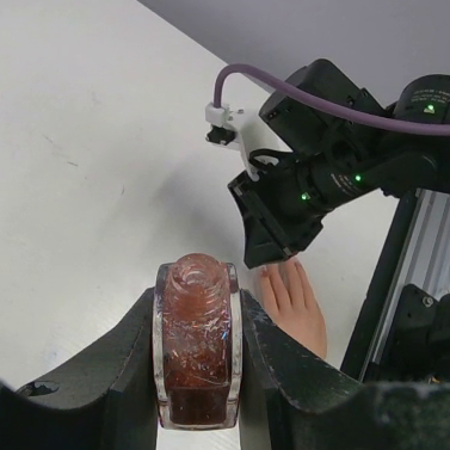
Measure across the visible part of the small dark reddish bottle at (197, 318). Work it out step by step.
True span ≈ 4.7 cm
Opposite edges: (197, 253), (197, 430)
Apparent span = 430 − 253 = 177 px
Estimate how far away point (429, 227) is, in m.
0.721
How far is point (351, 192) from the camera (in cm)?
39.9
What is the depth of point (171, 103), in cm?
64.1
